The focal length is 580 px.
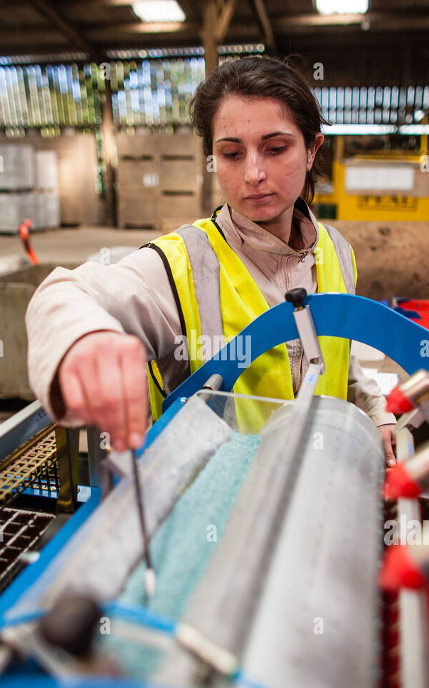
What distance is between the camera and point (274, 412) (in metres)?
1.06

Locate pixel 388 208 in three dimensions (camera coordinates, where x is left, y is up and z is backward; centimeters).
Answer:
(-165, 128, -561)

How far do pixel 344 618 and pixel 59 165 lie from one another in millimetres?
13457

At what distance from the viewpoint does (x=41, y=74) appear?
14560 mm

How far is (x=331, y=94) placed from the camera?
552 inches

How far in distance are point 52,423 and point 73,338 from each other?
57 centimetres

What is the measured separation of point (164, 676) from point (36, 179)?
11.3m

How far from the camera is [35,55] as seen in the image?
13944 millimetres

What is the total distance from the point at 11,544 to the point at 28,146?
10.3 metres

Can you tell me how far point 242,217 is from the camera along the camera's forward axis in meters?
1.64

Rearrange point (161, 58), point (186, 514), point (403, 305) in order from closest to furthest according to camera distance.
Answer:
1. point (186, 514)
2. point (403, 305)
3. point (161, 58)

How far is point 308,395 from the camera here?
986 mm

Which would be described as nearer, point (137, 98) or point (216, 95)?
point (216, 95)

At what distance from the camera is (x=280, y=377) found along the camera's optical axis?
150 centimetres

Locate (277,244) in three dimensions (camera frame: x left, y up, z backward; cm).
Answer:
(-17, 27, -163)

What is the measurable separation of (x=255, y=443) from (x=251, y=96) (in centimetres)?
98

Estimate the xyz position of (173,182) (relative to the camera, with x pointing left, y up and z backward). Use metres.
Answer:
(0.82, 3.18, -11.71)

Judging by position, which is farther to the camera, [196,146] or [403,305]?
[196,146]

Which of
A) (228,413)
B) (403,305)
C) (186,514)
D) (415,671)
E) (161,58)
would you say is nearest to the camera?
(415,671)

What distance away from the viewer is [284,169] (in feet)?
5.18

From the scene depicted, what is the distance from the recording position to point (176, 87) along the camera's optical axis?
1394 centimetres

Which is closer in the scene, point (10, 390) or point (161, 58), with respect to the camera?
point (10, 390)

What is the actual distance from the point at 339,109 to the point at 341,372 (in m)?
14.0
